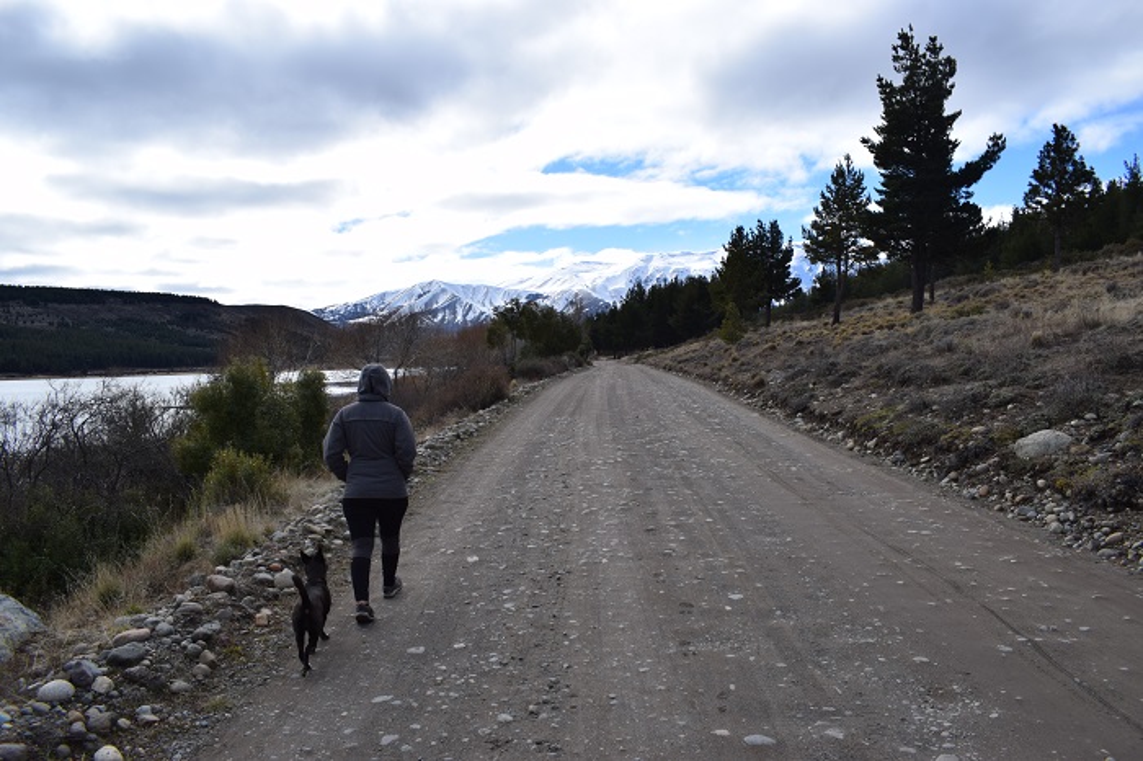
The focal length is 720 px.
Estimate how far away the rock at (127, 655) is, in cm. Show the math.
Endpoints: (107, 663), (148, 649)
True size ≈ 28.9 cm
Size in the image = √((148 − 107)² + (663 − 649)²) = 43 px
Depth = focal length × true size ÷ size in the image = 720 × 28.9 ÷ 43 = 483.9 cm
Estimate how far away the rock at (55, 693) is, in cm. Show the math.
Endpoints: (35, 696), (75, 687)
True size ≈ 24.1 cm
Size in the image = √((75 − 35)² + (696 − 687)²) = 41 px
Depth = focal length × true size ÷ size in the image = 720 × 24.1 ÷ 41 = 423.2 cm
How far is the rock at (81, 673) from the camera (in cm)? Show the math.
Endpoints: (66, 663), (91, 685)
True size ≈ 21.1 cm
Size in the image = √((91 − 66)² + (685 − 663)²) = 33 px
Depth = focal length × true size ÷ size in the image = 720 × 21.1 ÷ 33 = 460.4 cm
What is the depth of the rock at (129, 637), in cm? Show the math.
Endpoints: (112, 640), (151, 632)
True size ≈ 28.2 cm
Size in the image = √((151 − 112)² + (640 − 632)²) = 40 px
Depth = focal length × true size ÷ size in the image = 720 × 28.2 ÷ 40 = 507.6 cm
